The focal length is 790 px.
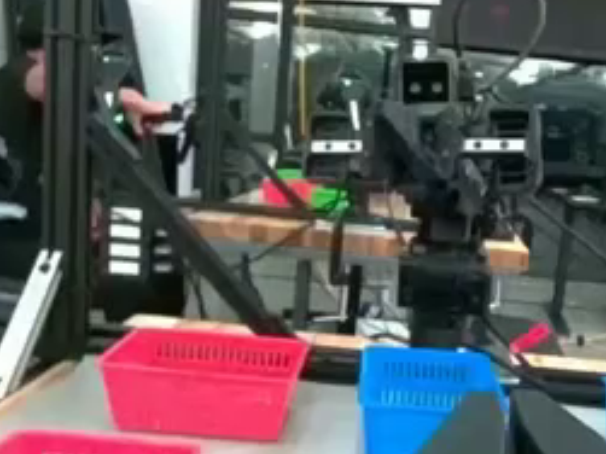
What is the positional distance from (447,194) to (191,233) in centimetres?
26.0

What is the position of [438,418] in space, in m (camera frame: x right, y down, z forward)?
(0.098, 0.138, 0.555)

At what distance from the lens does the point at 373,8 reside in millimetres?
4391

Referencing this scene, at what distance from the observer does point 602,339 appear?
3504mm

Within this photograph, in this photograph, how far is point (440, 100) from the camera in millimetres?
614

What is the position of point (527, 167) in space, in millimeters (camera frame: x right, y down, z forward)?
(170, -45, 583)

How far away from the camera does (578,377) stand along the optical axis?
75.6 centimetres

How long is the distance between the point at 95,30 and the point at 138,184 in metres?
0.14

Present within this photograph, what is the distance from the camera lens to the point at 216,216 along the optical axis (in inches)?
69.71

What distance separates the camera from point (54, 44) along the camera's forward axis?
0.75 metres

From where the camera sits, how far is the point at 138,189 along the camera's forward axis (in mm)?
774

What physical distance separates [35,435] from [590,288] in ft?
13.15

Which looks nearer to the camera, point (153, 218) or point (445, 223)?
point (445, 223)

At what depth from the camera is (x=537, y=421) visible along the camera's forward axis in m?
0.09

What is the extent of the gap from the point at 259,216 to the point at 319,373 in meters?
1.05

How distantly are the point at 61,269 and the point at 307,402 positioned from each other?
0.26 m

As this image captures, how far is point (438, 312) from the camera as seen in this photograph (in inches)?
29.46

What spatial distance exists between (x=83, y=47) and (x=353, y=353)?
0.38 meters

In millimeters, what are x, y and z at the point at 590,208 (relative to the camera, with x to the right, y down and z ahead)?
(1389, -95, 3674)
